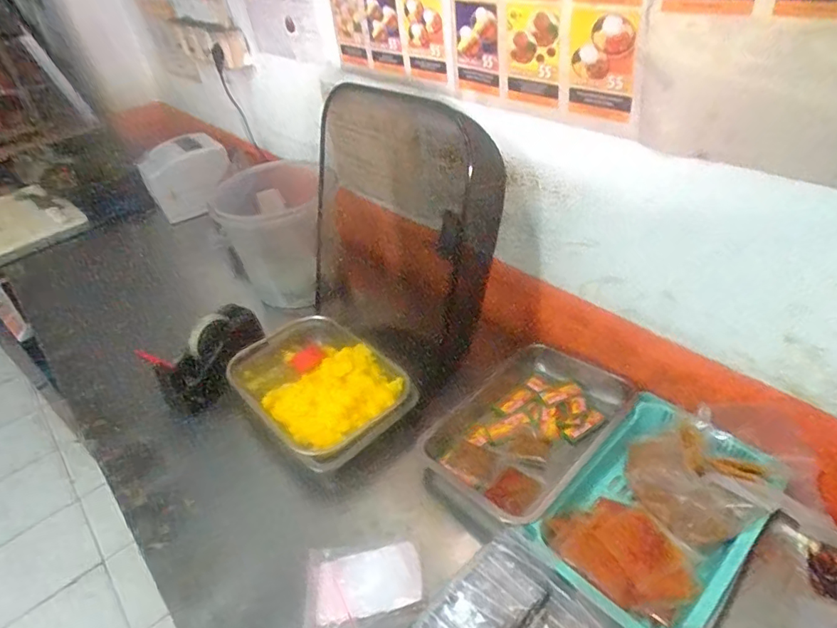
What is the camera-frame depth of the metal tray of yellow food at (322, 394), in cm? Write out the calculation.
Opposite edges: (277, 331), (370, 444)
True size across the line of sight ≈ 24.2 cm
Size in the image = √((370 − 277)² + (444 − 331)²) = 146 px
Focal length ≈ 520 px
Depth = focal length × true size ÷ size in the image = 520 × 24.2 ÷ 146 = 86.2 cm
